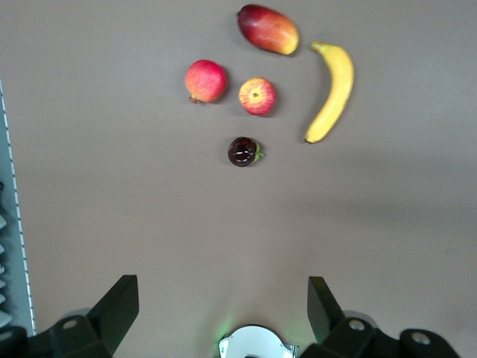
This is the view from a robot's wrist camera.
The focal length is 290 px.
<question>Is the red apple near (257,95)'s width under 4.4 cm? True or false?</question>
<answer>false</answer>
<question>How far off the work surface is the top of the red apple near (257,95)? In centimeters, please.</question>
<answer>6.2 cm</answer>
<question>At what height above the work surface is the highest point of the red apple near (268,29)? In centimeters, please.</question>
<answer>5.6 cm</answer>
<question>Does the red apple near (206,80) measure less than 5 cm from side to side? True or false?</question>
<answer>false</answer>
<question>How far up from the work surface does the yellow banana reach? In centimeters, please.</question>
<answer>3.8 cm</answer>
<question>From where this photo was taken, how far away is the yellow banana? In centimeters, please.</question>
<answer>52.7 cm</answer>
